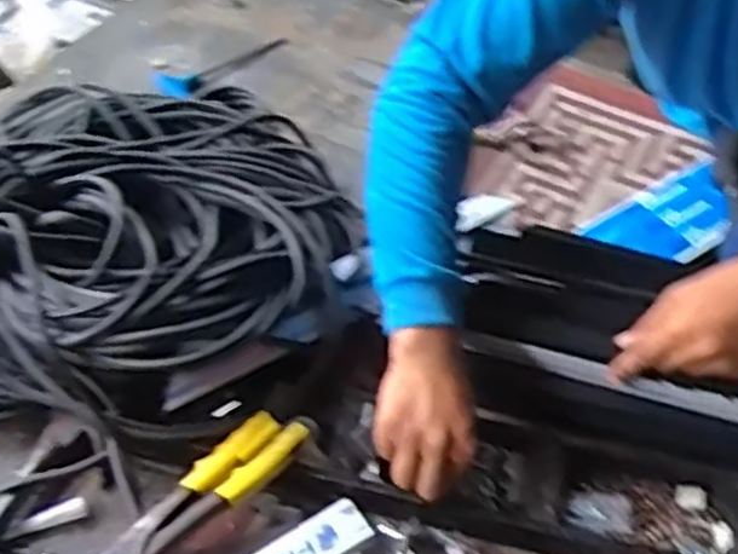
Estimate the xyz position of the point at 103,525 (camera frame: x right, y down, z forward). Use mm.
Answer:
(-231, 216, 729)

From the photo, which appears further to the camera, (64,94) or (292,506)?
(64,94)

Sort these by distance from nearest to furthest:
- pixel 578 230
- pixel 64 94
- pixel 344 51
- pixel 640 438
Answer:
pixel 640 438 < pixel 64 94 < pixel 578 230 < pixel 344 51

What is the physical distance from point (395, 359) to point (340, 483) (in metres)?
0.12

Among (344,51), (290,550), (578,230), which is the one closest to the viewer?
(290,550)

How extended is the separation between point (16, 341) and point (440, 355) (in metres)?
0.37

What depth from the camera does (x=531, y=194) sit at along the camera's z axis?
103.7cm

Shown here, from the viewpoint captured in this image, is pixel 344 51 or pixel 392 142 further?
pixel 344 51

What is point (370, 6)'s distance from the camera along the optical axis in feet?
3.98

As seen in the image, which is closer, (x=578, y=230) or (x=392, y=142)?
(x=392, y=142)

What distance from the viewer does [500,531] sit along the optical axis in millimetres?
742

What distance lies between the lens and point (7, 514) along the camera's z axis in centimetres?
72.0

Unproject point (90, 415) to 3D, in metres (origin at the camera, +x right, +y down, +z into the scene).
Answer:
(-0.249, 0.123, 0.754)

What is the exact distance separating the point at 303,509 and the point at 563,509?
0.23 meters

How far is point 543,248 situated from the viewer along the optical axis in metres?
0.94

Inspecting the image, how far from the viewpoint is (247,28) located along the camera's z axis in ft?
4.15

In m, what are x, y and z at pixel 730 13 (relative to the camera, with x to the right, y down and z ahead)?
(0.303, -0.220, 0.776)

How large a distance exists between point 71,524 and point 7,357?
15.8 cm

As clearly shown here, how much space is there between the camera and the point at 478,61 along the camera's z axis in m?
0.77

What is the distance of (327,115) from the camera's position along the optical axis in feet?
3.63

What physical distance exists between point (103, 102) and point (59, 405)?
332 millimetres

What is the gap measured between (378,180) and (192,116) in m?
0.23

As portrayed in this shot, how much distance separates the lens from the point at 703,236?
978 mm
